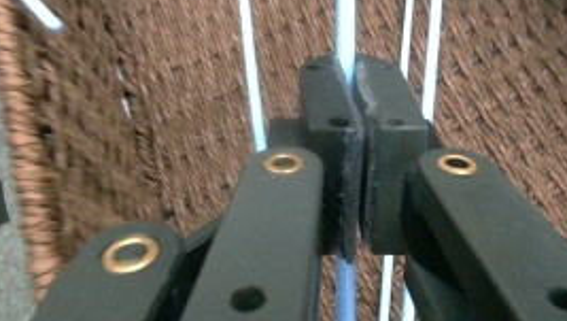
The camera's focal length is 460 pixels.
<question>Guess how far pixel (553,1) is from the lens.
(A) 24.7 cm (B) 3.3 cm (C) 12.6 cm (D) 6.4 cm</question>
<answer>A</answer>
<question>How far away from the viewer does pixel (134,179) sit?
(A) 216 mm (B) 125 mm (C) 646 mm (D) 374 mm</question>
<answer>A</answer>
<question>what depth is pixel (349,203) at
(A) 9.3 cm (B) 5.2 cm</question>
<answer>A</answer>
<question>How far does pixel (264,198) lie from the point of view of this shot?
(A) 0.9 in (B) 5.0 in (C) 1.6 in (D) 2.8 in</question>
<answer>D</answer>
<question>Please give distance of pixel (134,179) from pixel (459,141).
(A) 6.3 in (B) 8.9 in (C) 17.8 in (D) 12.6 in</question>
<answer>A</answer>
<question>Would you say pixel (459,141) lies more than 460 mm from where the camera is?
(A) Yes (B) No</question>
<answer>B</answer>
